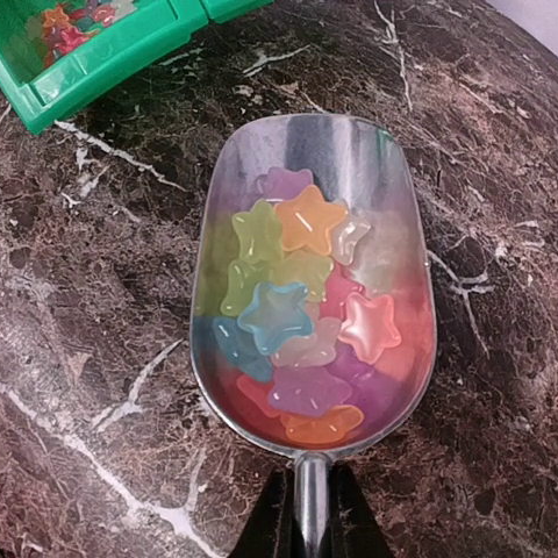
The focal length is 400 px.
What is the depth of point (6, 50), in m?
0.157
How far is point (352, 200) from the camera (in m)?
0.110
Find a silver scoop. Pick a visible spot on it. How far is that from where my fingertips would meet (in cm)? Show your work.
Where the fingertips would meet: pixel (310, 481), depth ≈ 9.4 cm
Silver scoop: pixel (355, 157), depth ≈ 11.4 cm
Forward = object depth - fingertip depth = 11.4 - 9.4 = 2.0 cm
Right of the fingertips ≈ 1.3 cm
Down from the fingertips ≈ -8.8 cm
Straight-line distance = sqrt(forward^2 + right^2 + down^2) = sqrt(2.0^2 + 1.3^2 + (-8.8)^2) = 9.1 cm
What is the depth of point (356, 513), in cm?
6.7
